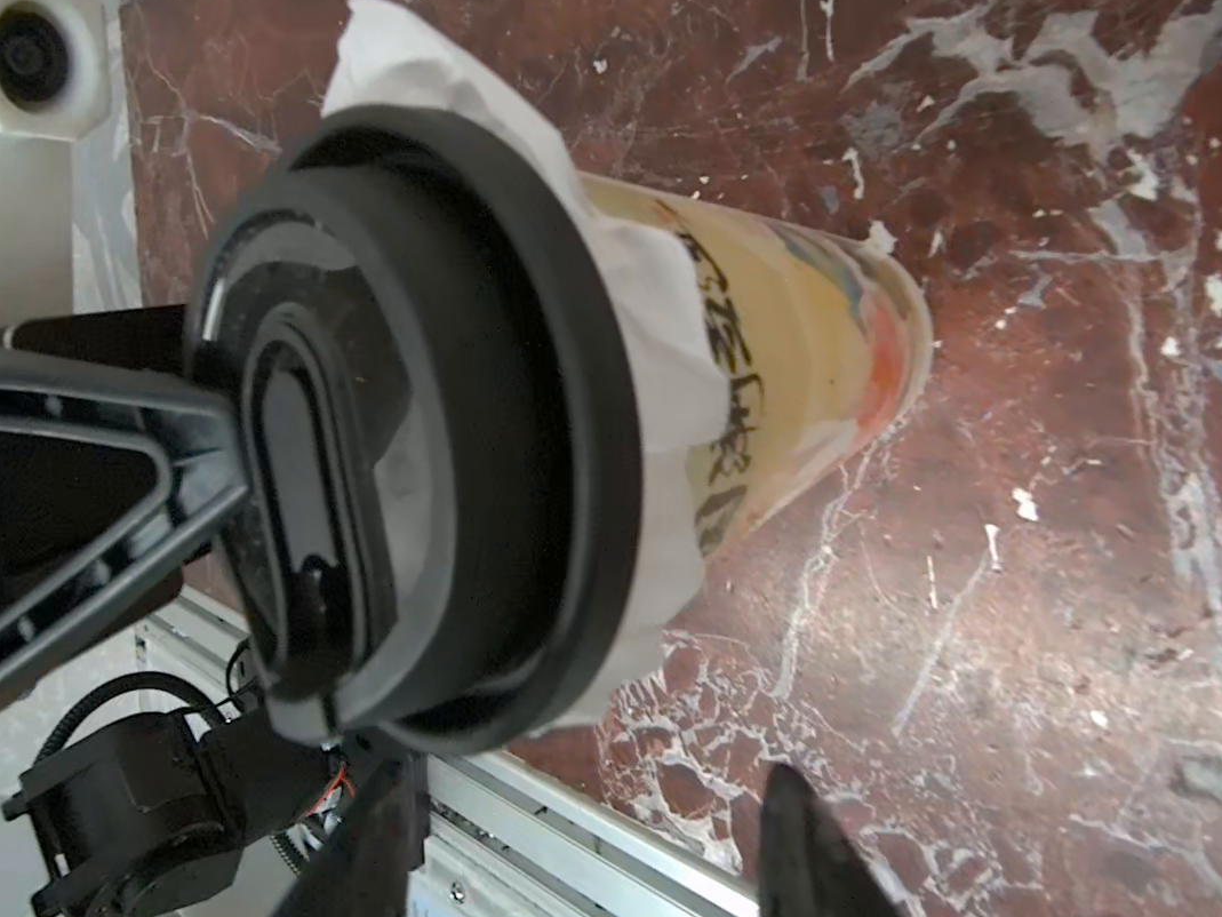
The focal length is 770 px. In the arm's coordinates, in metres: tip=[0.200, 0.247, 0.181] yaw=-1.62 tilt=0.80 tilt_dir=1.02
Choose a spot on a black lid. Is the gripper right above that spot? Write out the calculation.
Black lid: pixel (408, 342)
Where the gripper would land: (986, 491)
Gap right in the picture: about -0.015 m
Gap up in the picture: about 0.052 m
Picture right, in the arm's axes = (cos(yaw), sin(yaw)) = (cos(-1.62), sin(-1.62)) = (-0.049, -0.999)
Picture up, in the arm's axes = (-sin(yaw), cos(yaw)) = (0.999, -0.049)
Move = gap right * picture right + gap up * picture up = -0.015 * (-0.049, -0.999) + 0.052 * (0.999, -0.049) = (0.053, 0.012) m
New position = tip + move = (0.200, 0.247) + (0.053, 0.012) = (0.253, 0.259) m
Length of the move = sqrt(0.053^2 + 0.012^2) = 0.054 m
Lined up (within 0.02 m)? 0.054 >= 0.02, so no
